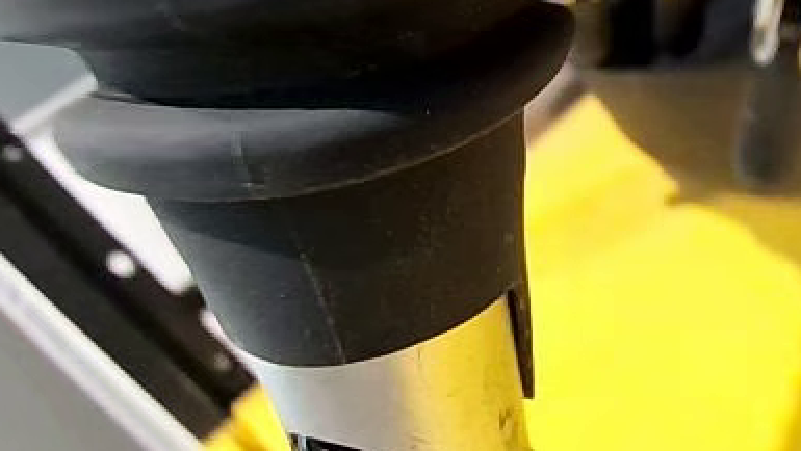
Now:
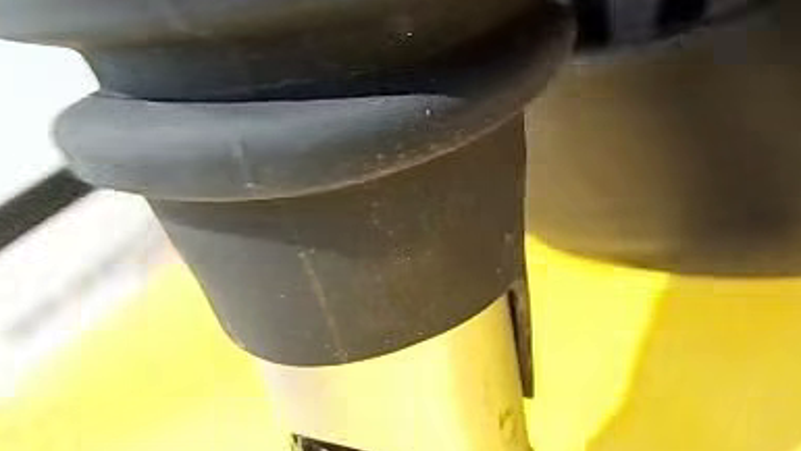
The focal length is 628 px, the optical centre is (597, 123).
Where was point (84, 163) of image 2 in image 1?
on the gripper
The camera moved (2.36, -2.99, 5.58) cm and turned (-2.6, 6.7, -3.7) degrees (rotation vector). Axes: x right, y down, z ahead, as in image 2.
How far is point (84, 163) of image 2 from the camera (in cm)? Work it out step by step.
Same point in image 1: it moves with the camera, so can't triangulate
Depth ≈ 5.7 cm
